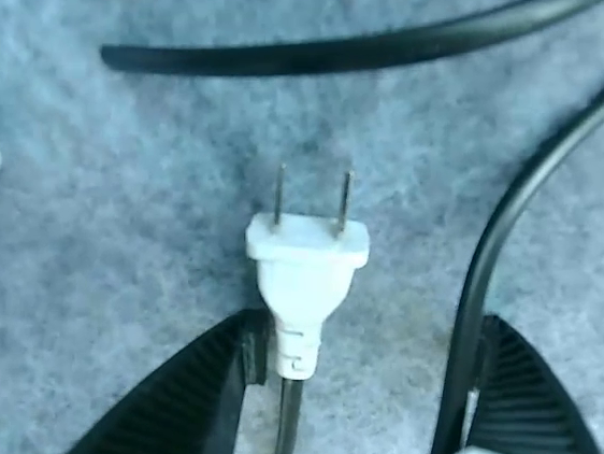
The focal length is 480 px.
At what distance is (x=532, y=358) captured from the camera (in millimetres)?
100

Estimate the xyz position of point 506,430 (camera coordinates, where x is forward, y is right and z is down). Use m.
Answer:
(0.084, 0.036, 0.035)

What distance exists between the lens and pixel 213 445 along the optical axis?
8.9cm

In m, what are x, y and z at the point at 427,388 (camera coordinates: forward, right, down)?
(0.142, 0.036, 0.047)

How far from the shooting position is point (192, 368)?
0.10 metres

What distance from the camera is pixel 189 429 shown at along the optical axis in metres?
0.09

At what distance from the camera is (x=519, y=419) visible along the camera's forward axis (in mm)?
87

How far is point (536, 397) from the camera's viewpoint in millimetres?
91

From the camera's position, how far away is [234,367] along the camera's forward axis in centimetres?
10.6

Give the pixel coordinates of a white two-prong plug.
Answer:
[306,255]

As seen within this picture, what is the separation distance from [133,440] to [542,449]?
0.07 m

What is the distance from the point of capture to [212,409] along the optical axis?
9.1 centimetres
